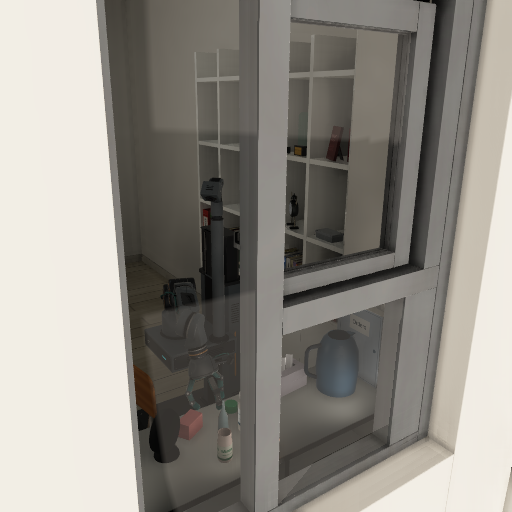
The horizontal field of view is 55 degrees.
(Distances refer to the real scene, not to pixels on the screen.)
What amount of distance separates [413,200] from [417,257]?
193 millimetres

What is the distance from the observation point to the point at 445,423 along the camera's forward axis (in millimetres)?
1774

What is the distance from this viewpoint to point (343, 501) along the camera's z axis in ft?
5.09

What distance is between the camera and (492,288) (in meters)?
1.61

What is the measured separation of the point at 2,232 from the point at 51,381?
0.904ft

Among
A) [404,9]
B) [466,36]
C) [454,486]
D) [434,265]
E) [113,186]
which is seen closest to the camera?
[113,186]

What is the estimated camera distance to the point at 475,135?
1.50m

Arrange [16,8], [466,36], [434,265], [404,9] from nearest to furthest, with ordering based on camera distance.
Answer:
[16,8], [404,9], [466,36], [434,265]

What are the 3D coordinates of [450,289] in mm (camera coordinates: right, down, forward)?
(658, 113, 1662)

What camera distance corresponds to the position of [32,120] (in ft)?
2.39

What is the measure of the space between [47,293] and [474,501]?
6.296 ft

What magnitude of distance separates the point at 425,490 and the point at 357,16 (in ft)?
5.03

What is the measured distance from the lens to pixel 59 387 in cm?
86.2

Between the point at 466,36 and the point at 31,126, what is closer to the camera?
the point at 31,126

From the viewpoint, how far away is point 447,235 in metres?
1.59

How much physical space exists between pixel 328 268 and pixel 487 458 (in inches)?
46.24

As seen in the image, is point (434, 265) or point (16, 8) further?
point (434, 265)

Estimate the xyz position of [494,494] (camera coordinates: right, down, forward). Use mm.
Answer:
(1002, 1002, 2063)

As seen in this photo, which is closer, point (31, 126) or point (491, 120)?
point (31, 126)

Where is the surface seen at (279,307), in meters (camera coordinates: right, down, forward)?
(0.060, 0.132, 1.262)

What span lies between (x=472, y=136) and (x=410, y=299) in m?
0.54

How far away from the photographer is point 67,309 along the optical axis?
0.83m

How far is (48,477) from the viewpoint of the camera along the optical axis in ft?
2.94
